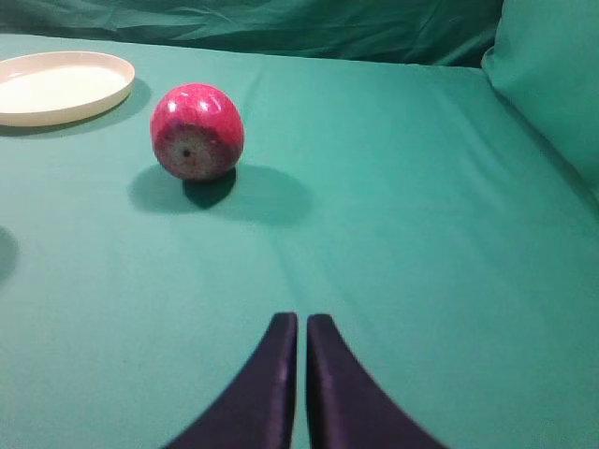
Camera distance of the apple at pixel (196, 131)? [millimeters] 362 mm
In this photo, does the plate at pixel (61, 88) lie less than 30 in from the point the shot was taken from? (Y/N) Y
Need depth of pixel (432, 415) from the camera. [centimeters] 24 cm
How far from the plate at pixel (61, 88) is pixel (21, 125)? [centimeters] 10 cm
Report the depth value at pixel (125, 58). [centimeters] 64 cm
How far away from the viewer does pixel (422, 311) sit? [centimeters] 30 cm
